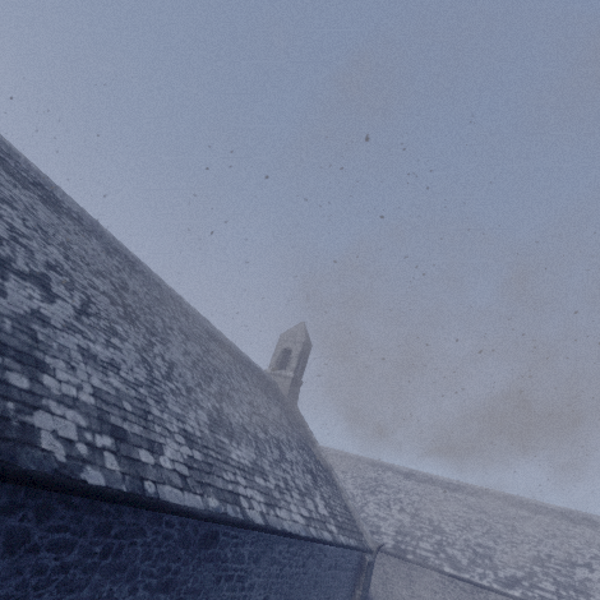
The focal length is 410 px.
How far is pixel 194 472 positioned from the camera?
789 centimetres

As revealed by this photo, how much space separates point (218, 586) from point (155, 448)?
3.45m

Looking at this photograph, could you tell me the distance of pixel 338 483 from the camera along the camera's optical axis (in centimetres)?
1906

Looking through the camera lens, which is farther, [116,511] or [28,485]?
[116,511]

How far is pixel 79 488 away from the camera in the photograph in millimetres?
5125

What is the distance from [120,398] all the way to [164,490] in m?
1.80

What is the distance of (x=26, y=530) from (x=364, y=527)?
16.2 meters

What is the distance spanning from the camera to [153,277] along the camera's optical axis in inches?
562

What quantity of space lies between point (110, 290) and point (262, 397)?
27.8 ft

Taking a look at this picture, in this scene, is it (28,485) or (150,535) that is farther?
(150,535)

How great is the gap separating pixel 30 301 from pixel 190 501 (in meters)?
4.33

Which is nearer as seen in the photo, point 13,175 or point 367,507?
point 13,175

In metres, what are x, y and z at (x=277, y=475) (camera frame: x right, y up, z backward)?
(-0.68, -5.45, -12.28)

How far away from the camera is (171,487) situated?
6.87 meters

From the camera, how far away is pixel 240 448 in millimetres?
10931

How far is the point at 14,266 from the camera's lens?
7163 mm

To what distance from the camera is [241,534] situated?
342 inches

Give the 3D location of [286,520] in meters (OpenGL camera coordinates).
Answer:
(-0.35, -5.91, -10.57)

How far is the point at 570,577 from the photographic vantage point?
21.8 m

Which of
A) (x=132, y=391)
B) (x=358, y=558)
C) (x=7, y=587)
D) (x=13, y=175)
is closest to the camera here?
(x=7, y=587)

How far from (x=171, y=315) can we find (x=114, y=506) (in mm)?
8068

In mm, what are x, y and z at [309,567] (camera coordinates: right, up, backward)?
(296, -8168, -11937)

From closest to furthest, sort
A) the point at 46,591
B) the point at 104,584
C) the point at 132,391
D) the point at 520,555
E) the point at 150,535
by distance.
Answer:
the point at 46,591 → the point at 104,584 → the point at 150,535 → the point at 132,391 → the point at 520,555
